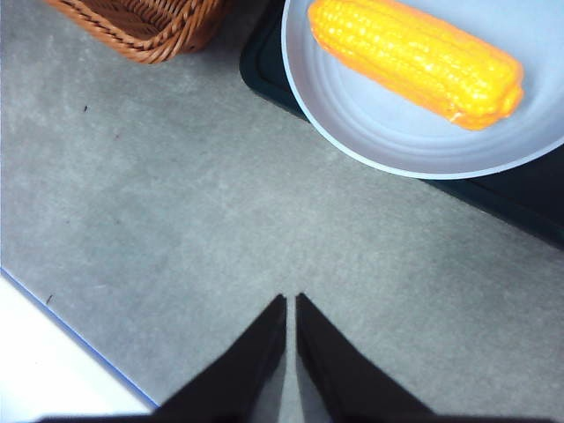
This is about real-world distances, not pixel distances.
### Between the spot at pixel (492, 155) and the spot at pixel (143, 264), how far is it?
0.252 m

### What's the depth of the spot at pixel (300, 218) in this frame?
0.275 m

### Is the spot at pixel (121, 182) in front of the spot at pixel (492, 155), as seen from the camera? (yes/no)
no

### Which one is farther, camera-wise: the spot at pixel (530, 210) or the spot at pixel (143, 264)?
the spot at pixel (143, 264)

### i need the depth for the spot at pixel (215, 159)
0.298 m

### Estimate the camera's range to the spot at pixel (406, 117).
0.259 m

